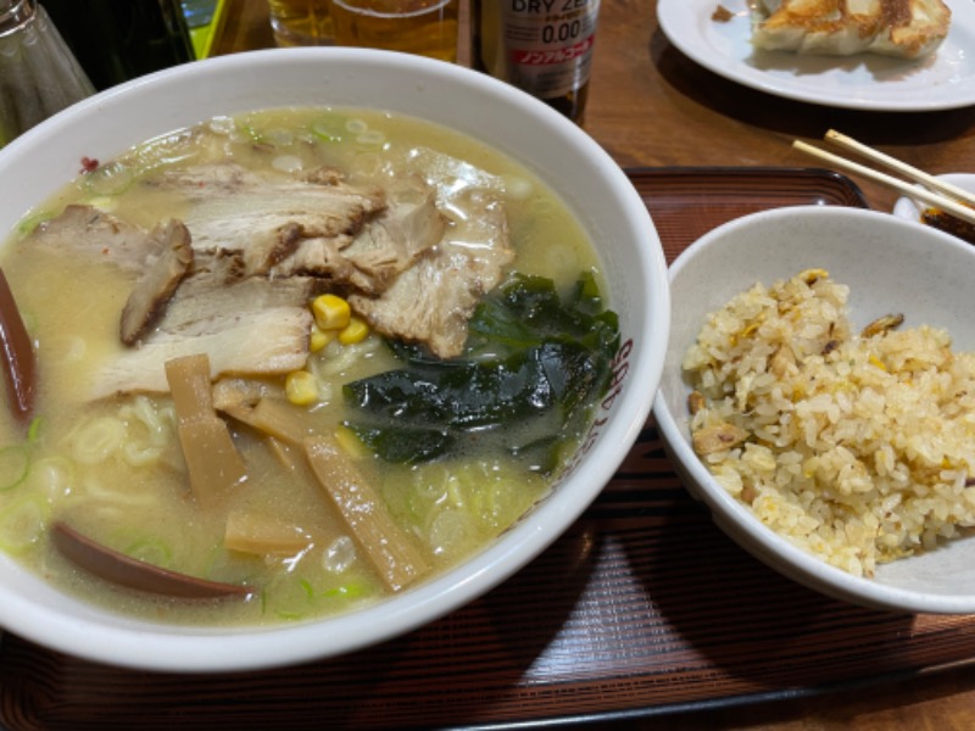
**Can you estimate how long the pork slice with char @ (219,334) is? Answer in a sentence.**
The object referred to as the pork slice with char @ (219,334) is roughly 6.9cm long.

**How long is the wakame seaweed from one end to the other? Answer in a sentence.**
The estimate for the length of the wakame seaweed is 8.0cm.

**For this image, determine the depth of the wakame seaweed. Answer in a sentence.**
Seen from the camera, the wakame seaweed lies at a depth of 29.2cm.

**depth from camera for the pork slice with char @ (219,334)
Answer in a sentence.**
The camera is separated from the pork slice with char @ (219,334) by 29.4cm.

